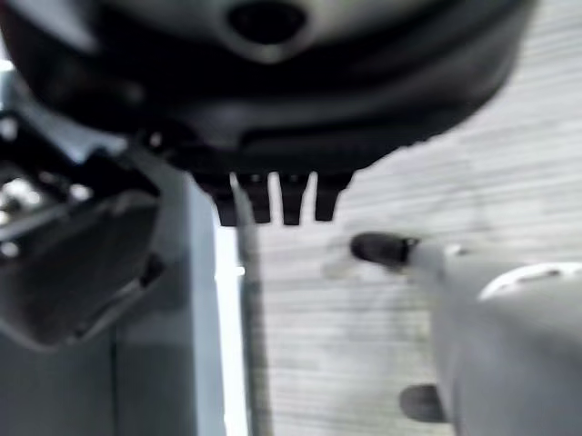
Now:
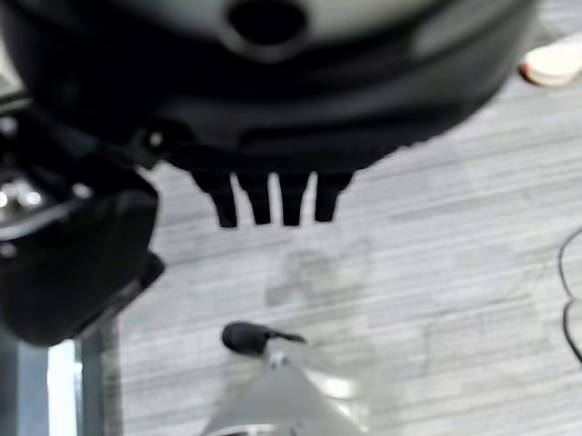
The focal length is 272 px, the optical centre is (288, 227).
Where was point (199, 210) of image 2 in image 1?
hidden
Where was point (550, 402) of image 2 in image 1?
out of view
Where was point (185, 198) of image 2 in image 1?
hidden
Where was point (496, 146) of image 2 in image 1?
out of view
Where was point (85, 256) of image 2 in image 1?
on the gripper
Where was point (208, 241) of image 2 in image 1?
hidden
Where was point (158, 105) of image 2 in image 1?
on the gripper
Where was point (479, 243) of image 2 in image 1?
out of view
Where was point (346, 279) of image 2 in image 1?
[518, 156]
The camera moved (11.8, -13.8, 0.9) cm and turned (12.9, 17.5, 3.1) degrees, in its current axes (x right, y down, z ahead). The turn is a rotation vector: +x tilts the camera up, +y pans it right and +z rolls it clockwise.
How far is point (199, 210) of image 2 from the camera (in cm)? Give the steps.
Match in image 1: hidden, so can't triangulate
Depth ≈ 67.8 cm
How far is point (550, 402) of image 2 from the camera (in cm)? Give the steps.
Match in image 1: out of view, so can't triangulate
Depth ≈ 51.5 cm
